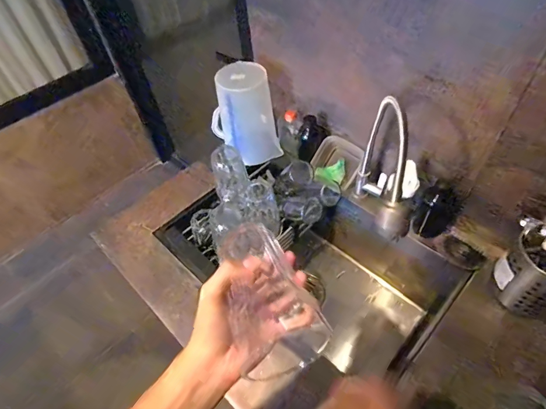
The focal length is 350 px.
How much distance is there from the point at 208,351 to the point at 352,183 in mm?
588

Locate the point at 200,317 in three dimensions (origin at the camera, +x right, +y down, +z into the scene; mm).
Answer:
(-67, 105, 322)

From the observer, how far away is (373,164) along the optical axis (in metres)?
0.78

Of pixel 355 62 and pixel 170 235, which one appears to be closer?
pixel 355 62

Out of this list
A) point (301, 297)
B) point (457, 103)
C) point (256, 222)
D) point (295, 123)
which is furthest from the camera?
point (295, 123)

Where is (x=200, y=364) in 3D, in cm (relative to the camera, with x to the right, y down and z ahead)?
(-6.6, 14.6, 31.7)

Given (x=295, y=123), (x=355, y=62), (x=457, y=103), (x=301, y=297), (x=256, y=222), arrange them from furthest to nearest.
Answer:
(x=295, y=123)
(x=256, y=222)
(x=355, y=62)
(x=457, y=103)
(x=301, y=297)

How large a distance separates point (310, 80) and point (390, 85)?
0.20 m

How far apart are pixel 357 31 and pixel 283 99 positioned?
10.51 inches

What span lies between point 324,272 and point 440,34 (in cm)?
64.6

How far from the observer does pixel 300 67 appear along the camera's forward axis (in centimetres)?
78.4

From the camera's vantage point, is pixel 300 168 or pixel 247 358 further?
pixel 300 168

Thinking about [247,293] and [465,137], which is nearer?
[247,293]

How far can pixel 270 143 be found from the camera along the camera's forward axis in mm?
923

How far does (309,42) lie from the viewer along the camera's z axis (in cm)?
73.5

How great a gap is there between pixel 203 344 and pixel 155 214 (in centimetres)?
55.3

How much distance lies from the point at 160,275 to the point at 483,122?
707mm

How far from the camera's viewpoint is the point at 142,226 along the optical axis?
2.618ft

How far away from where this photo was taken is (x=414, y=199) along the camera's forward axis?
2.290ft

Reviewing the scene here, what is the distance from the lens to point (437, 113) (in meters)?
0.61

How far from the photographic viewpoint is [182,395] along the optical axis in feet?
1.03

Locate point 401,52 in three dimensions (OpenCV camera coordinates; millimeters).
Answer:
(224, -265, 606)

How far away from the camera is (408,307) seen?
90.7cm
